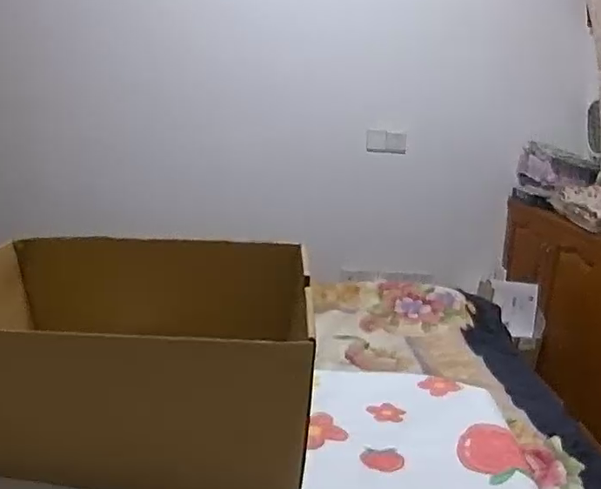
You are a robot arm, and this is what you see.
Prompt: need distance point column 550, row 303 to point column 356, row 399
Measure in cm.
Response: roughly 169.0 centimeters

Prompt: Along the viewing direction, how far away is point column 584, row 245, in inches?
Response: roughly 65.6 inches

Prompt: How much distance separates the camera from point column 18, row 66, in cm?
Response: roughly 197.6 centimeters

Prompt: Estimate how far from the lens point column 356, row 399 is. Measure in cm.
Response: roughly 46.8 centimeters

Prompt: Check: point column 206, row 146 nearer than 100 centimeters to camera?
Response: no

